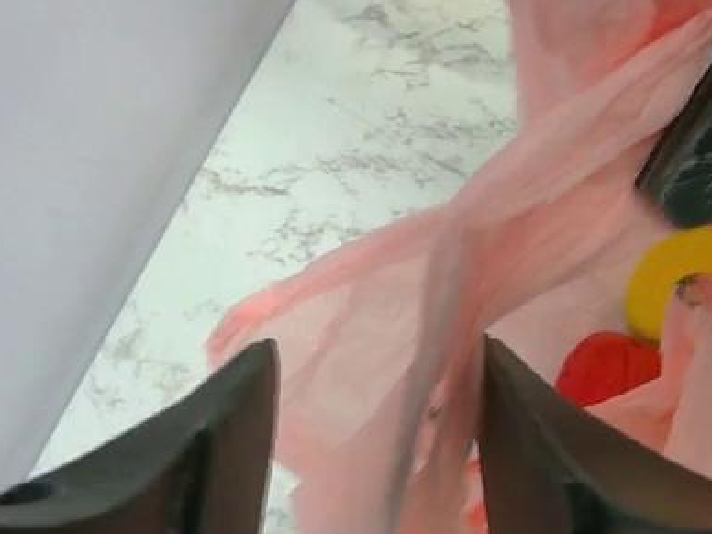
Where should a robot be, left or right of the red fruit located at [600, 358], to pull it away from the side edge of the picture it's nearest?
left

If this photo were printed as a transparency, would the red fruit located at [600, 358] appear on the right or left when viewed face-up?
right

